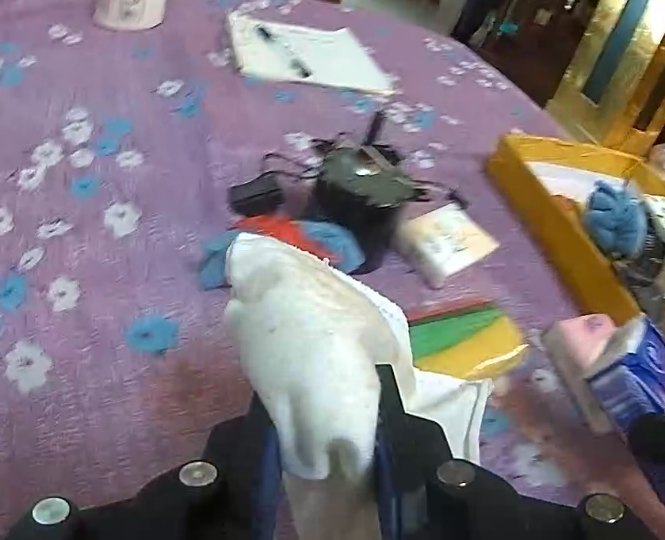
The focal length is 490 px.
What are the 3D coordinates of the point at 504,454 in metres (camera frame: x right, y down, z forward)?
(0.087, 0.094, 0.224)

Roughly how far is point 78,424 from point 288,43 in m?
0.503

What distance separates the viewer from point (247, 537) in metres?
0.069

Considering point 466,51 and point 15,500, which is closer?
point 15,500

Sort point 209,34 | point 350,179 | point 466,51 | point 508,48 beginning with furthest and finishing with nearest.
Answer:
point 508,48
point 466,51
point 209,34
point 350,179

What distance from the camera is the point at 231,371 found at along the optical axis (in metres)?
0.221

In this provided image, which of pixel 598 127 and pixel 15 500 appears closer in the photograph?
pixel 15 500

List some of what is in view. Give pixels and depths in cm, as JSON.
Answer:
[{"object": "limp white cloth", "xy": [320, 345], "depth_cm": 9.8}, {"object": "tablecloth", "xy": [51, 163], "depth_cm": 28.4}]

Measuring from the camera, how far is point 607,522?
62 millimetres

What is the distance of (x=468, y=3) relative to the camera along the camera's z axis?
2887 millimetres

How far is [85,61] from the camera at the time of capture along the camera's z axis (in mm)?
400

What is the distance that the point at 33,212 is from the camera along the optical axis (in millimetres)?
251

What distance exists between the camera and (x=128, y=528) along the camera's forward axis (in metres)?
0.065

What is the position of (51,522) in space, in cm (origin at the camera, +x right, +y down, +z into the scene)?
(-4.6, 4.3, 6.4)

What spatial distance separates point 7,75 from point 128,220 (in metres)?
0.247

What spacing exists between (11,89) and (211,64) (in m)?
0.202

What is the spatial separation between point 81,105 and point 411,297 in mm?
298

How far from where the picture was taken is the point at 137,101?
367mm
